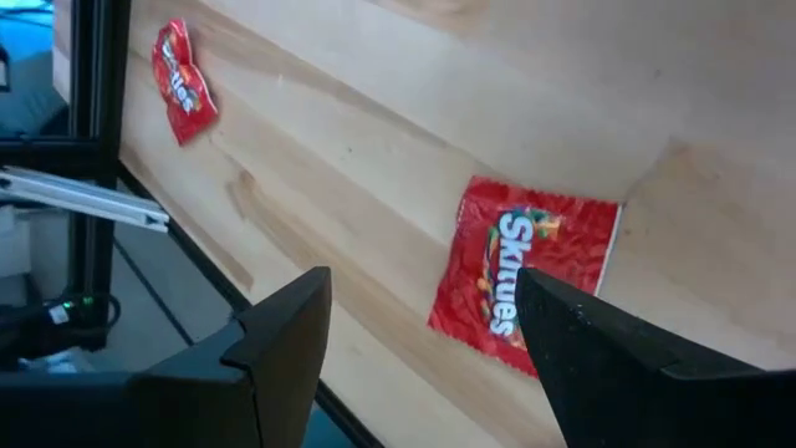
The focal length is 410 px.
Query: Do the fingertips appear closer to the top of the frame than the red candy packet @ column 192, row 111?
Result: no
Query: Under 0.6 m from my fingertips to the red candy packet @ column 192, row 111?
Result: yes
